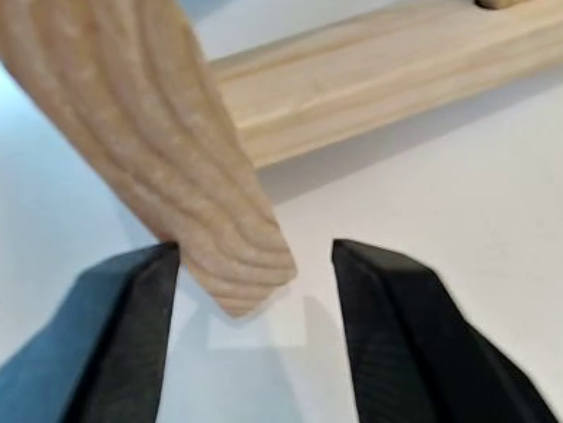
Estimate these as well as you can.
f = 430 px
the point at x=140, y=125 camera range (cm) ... 8.1
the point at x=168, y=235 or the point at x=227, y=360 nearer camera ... point at x=168, y=235
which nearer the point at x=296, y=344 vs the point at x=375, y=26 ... point at x=296, y=344
